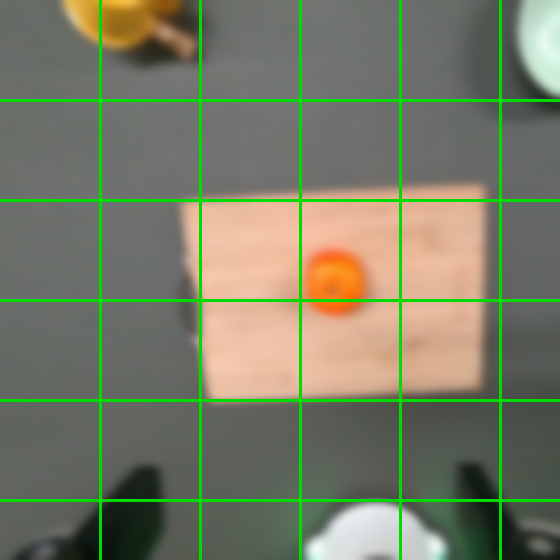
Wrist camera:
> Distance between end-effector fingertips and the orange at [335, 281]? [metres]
0.360 m
